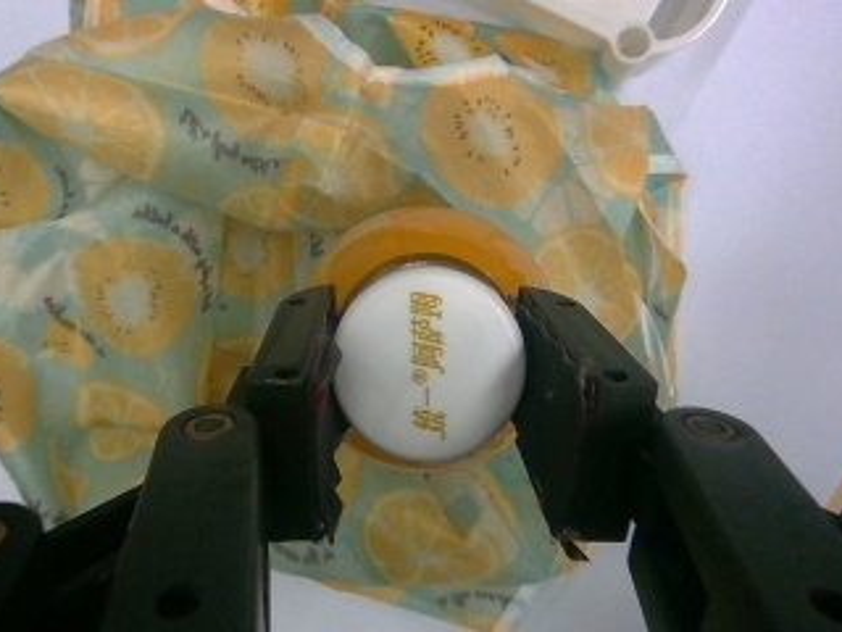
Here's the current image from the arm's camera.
Compared to the fruit-print cloth @ [198, 135], is the cap @ [430, 377] down or up on screen?
A: down
B: up

A

Given a 0.01 m finger opening, is the cap @ [430, 377] too wide?
A: Yes
B: No

A

For the fruit-print cloth @ [198, 135] to end up at the cap @ [430, 377], does it shift right or left?
A: right
B: left

A

Camera-relative depth: does the cap @ [430, 377] move closer or farther to get to the fruit-print cloth @ [198, 135]?
A: closer
B: farther

B

